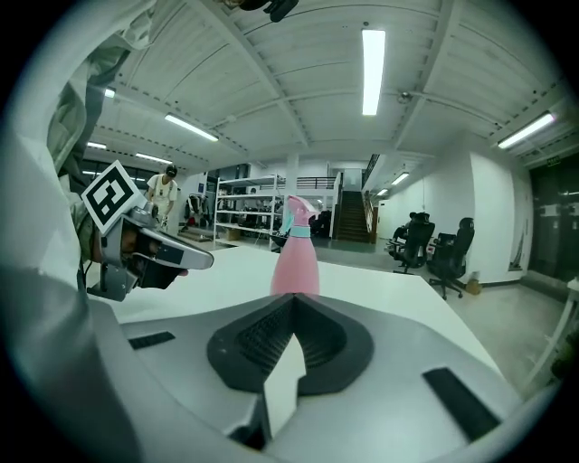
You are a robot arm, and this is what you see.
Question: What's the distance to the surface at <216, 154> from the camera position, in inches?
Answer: 134.5 in.

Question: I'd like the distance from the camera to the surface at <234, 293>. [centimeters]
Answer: 28.4 cm.

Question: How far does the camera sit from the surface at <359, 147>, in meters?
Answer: 2.642 m.

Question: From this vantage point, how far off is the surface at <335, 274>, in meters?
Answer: 0.414 m.

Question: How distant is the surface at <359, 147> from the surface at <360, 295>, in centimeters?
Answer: 336.3 cm.

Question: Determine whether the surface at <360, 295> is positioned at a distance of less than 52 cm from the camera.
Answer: Yes.

